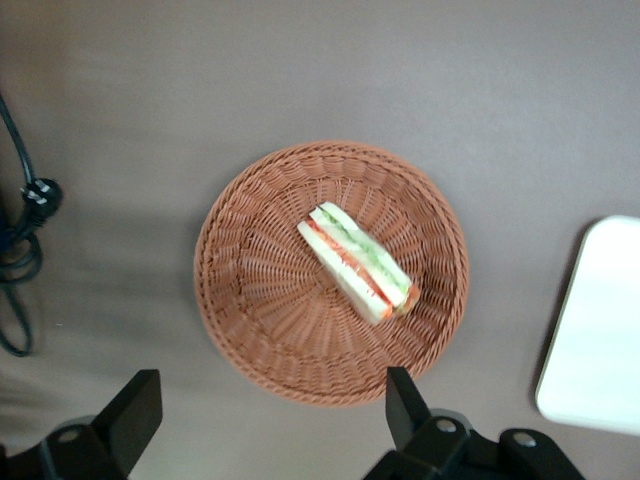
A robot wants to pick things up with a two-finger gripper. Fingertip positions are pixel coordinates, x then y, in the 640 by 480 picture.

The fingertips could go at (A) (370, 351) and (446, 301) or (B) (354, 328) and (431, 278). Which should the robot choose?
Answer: B

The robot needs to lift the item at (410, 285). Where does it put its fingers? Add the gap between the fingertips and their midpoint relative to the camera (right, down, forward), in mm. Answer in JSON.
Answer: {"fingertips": [[348, 306], [412, 263]], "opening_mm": 73, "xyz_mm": [54, 38, 368]}

